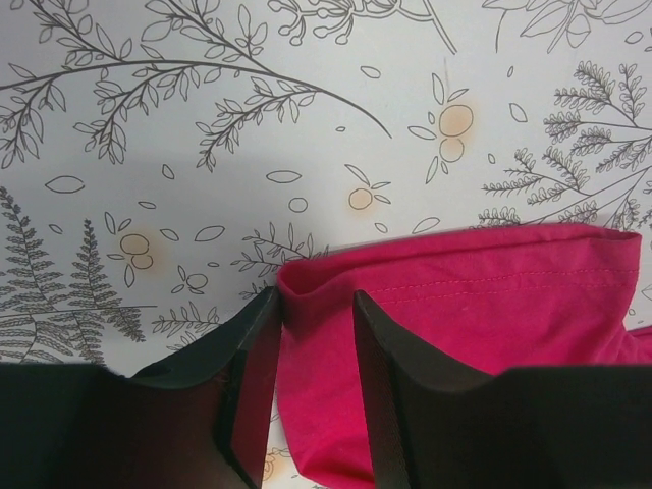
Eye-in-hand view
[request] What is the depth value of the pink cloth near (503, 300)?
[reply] 17.1 centimetres
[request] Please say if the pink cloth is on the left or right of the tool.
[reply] right
